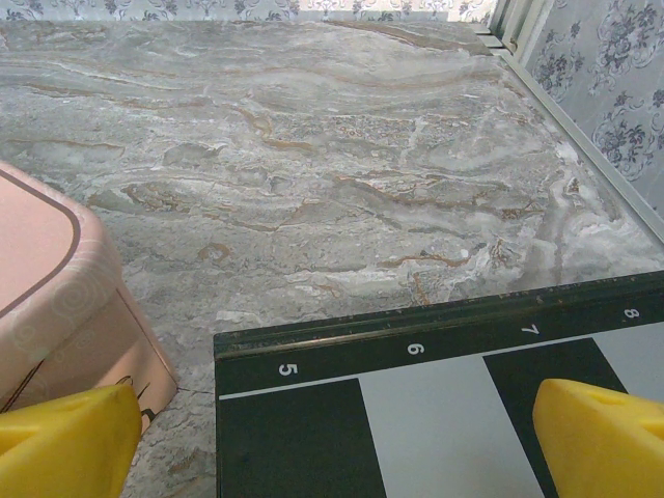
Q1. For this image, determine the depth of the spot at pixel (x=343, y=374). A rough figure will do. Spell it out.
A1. Twelve centimetres.

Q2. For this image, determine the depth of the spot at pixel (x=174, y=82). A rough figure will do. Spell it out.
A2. Twenty-nine centimetres.

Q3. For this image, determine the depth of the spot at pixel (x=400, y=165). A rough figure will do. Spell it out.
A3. Twenty-five centimetres.

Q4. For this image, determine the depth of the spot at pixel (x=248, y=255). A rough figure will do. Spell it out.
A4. Nineteen centimetres.

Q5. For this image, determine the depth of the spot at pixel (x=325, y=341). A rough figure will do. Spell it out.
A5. Twelve centimetres.

